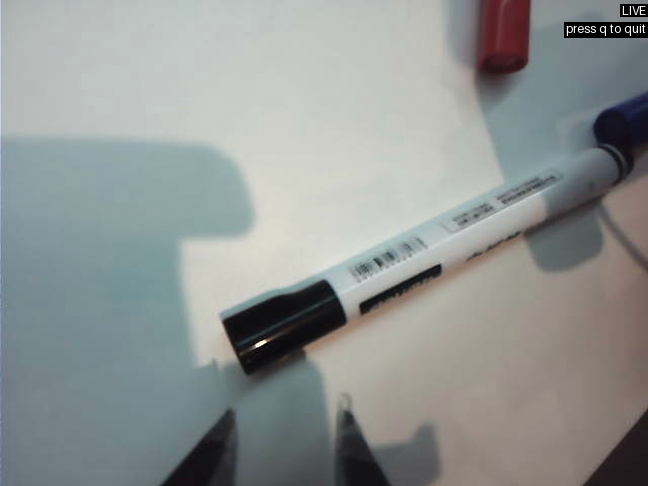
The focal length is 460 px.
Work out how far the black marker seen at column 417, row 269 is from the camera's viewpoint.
13.3 centimetres.
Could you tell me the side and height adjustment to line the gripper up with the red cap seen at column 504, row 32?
Right by 6.2 centimetres and up by 6.7 centimetres.
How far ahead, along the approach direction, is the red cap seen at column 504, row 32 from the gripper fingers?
9.3 centimetres.
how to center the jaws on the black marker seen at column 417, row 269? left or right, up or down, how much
Right by 3.3 centimetres and up by 0.8 centimetres.
